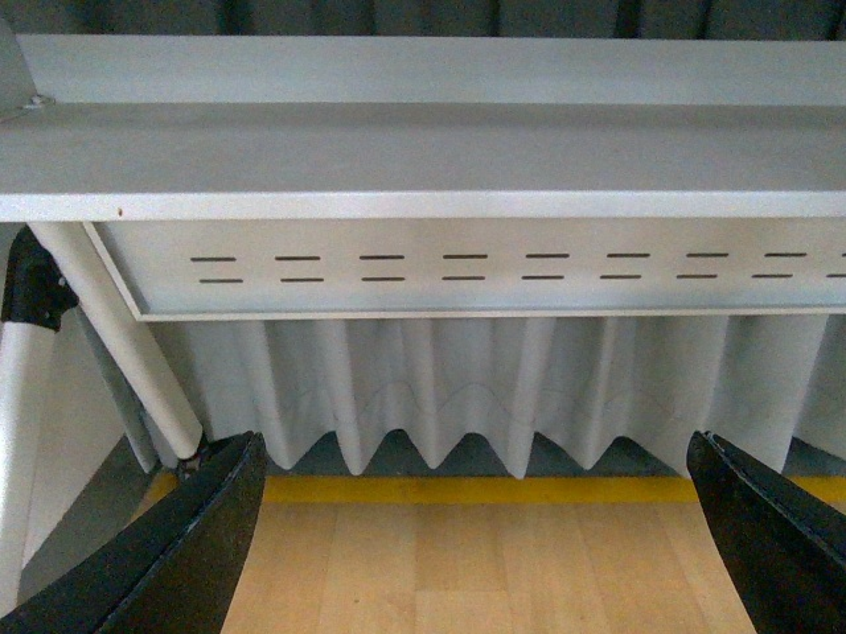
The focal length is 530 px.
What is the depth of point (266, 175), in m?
0.397
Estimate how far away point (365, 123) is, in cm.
50.0
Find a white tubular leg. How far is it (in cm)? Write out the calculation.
Position in the image: (127, 337)
Opposite edges: (104, 344), (138, 322)
Apparent size = sqrt((138 - 104)^2 + (344 - 322)^2) = 40 px
Actual size ≈ 4.1 cm
Distance from the camera = focal length * actual size / apparent size = 530 * 4.1 / 40 = 54.3 cm
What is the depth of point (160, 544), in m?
0.070
